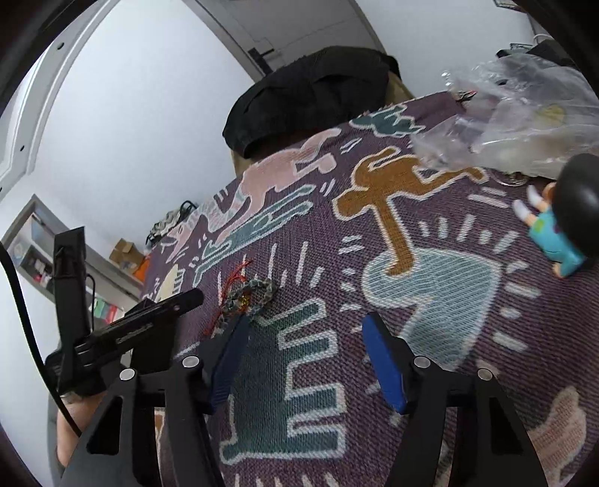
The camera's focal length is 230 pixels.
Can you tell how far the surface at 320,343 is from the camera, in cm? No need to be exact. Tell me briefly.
Along the camera's viewing axis, the surface at 320,343 is 18 centimetres out.
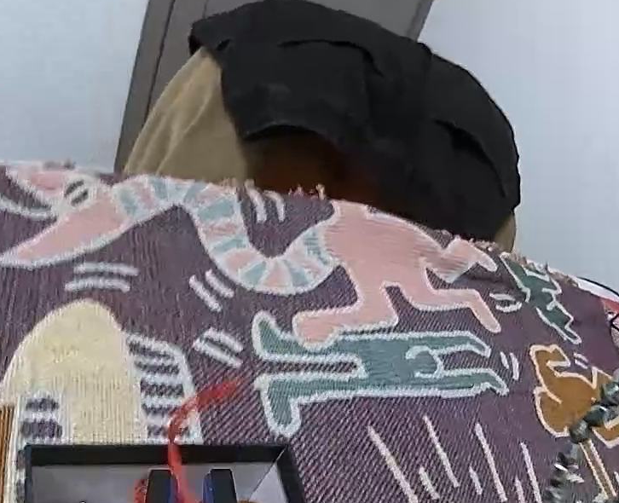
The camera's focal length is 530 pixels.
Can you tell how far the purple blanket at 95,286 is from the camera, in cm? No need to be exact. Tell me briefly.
Along the camera's viewing axis, the purple blanket at 95,286 is 31 centimetres out.
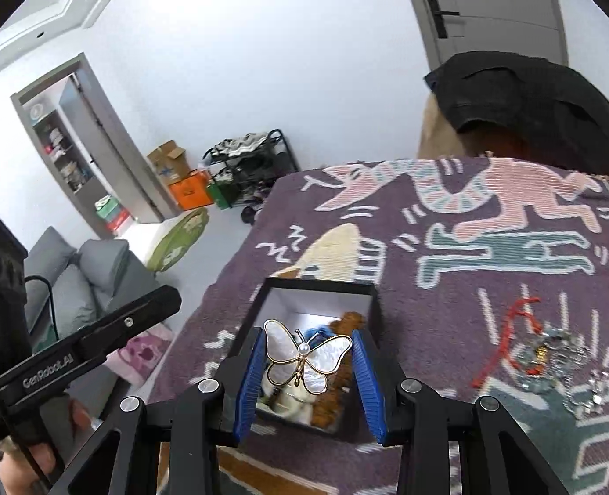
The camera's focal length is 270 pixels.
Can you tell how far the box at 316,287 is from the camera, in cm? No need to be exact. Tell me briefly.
Along the camera's viewing axis, the box at 316,287 is 23 centimetres out.
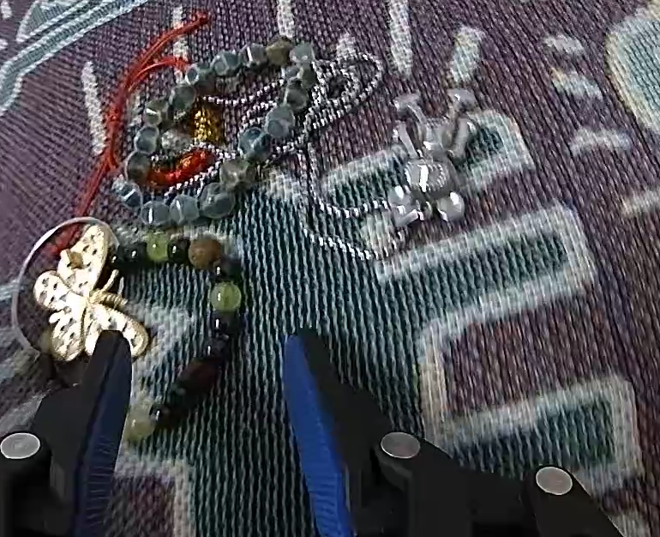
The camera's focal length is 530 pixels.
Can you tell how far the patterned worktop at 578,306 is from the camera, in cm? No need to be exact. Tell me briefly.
Along the camera's viewing axis, the patterned worktop at 578,306 is 12 centimetres out.
